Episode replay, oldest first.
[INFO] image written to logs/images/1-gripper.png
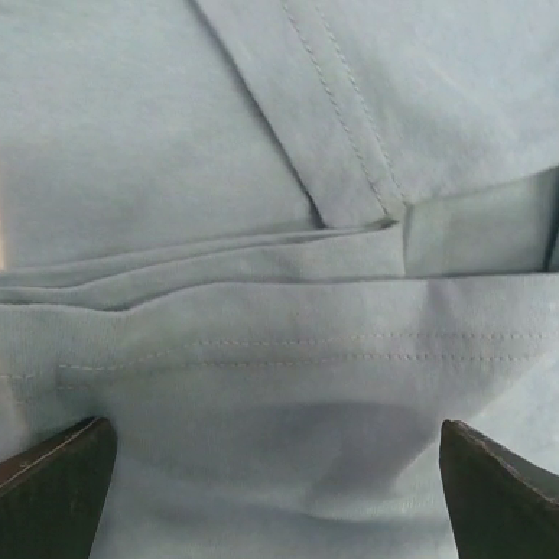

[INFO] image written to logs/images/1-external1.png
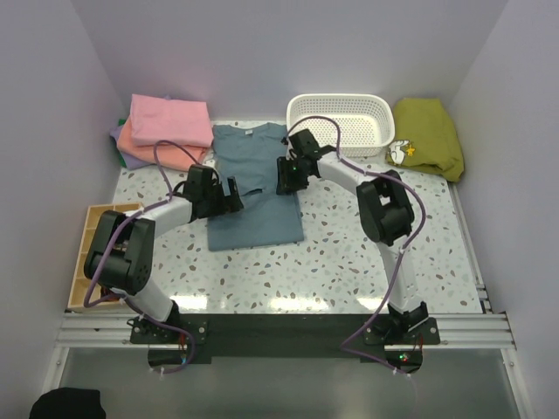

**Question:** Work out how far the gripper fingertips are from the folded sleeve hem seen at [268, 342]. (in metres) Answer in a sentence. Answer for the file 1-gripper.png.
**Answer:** The straight-line distance between the gripper tips and the folded sleeve hem seen at [268, 342] is 0.024 m.

